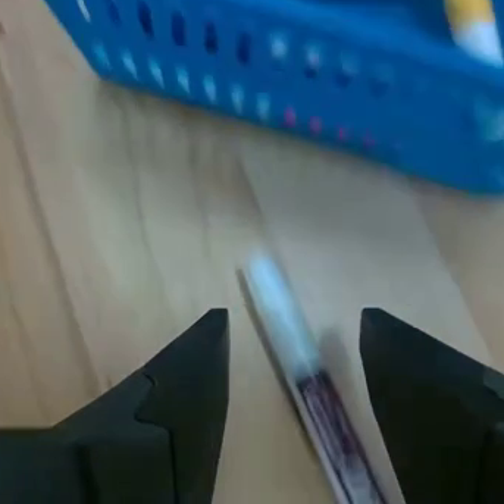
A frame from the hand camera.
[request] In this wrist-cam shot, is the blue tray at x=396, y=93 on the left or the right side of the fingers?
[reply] Right.
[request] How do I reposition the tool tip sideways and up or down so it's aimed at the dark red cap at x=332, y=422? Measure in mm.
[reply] Right 9 mm, down 24 mm.
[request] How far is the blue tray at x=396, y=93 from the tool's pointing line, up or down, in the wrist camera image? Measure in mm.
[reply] Up 50 mm.
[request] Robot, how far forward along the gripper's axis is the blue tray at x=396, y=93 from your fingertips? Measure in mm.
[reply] 7 mm.
